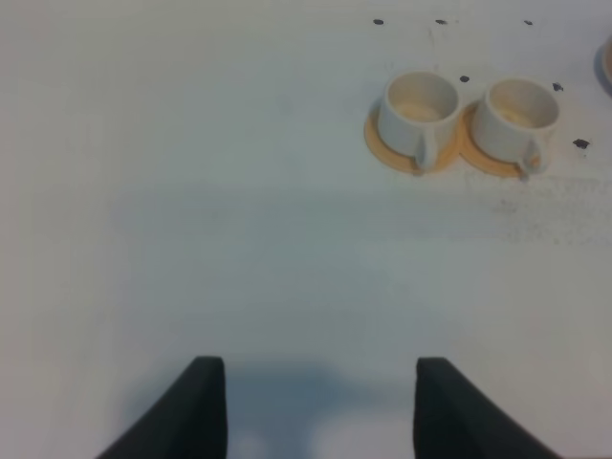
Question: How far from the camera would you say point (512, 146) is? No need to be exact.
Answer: 40 centimeters.

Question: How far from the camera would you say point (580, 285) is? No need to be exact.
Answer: 37 centimeters.

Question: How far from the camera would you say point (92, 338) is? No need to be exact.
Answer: 32 centimeters.

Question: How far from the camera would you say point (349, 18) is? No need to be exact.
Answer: 51 centimeters.

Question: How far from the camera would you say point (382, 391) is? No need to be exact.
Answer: 32 centimeters.

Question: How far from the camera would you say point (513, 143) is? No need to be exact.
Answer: 40 centimeters.

